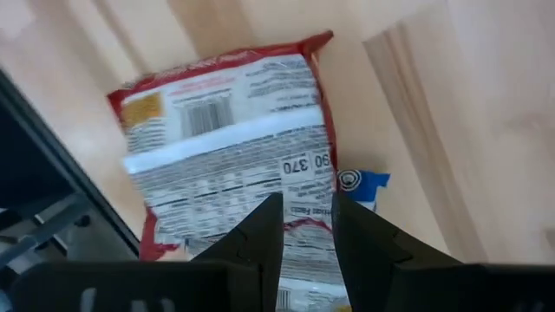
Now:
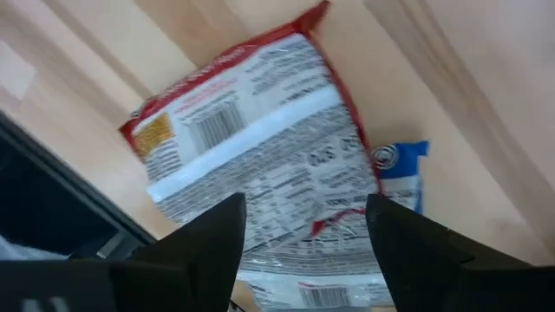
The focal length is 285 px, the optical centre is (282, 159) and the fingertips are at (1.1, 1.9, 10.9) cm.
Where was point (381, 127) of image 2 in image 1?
[352, 153]
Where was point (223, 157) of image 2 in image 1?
[206, 146]
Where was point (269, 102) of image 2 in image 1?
[260, 108]
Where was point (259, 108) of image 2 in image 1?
[250, 111]
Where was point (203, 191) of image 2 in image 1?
[179, 174]
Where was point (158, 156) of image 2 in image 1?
[142, 130]
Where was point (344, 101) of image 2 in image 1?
[325, 123]
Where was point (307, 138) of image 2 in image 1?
[286, 147]
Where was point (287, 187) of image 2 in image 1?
[258, 187]
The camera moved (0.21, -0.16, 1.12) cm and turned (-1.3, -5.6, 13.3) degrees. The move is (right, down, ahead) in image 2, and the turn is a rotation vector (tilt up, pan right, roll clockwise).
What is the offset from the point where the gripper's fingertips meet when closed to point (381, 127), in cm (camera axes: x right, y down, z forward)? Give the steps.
Same point in image 1: (352, 153)
Lens distortion: small
Without the rotation = (352, 153) rotated by (1.3, 5.6, -13.3) degrees = (378, 127)
Shift in x = 378 - 381 = -3 px, too small to triangulate
Estimated depth ≈ 14.2 cm
Right of the camera = (x - centre x) × depth / focal length = (381 - 282) × 14.2 / 285 = 4.9 cm
Down from the camera = (y - centre y) × depth / focal length = (127 - 159) × 14.2 / 285 = -1.6 cm
From the fingertips = (right, down, depth) - fingertips = (4.9, -1.6, 14.2) - (1.1, 1.9, 10.9) = (3.8, -3.5, 3.3) cm
Is that point where the fingertips would close? no
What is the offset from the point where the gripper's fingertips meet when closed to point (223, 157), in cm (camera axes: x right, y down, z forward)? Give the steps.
Same point in image 1: (206, 146)
Lens distortion: small
Without the rotation = (206, 146) rotated by (1.3, 5.6, -13.3) degrees = (233, 154)
Shift in x = 233 - 223 = 10 px
Pixels from centre = 233 - 282 = -49 px
Depth = (focal length × move right - pixels from centre × move ahead) / shift = (285 × 0.21 - (-49) × 1.12) / 10 = (59.85 - (-54.88)) / 10 = 114.73 / 10 = 11.5 cm
Right of the camera = (x - centre x) × depth / focal length = (223 - 282) × 11.5 / 285 = -2.4 cm
Down from the camera = (y - centre y) × depth / focal length = (157 - 159) × 11.5 / 285 = -0.1 cm
From the fingertips = (right, down, depth) - fingertips = (-2.4, -0.1, 11.5) - (1.1, 1.9, 10.9) = (-3.5, -2.0, 0.6) cm
Is that point where the fingertips would close? maybe
